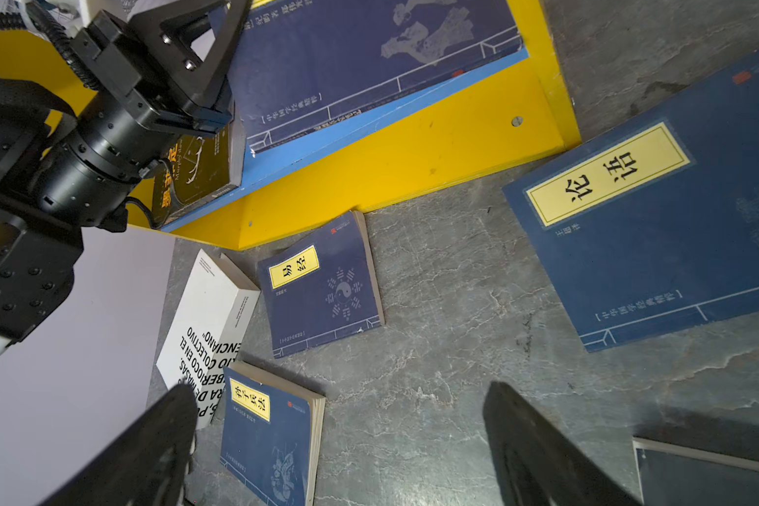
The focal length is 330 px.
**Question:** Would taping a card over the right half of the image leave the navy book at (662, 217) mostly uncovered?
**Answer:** no

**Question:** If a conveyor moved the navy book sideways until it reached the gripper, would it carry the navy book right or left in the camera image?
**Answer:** left

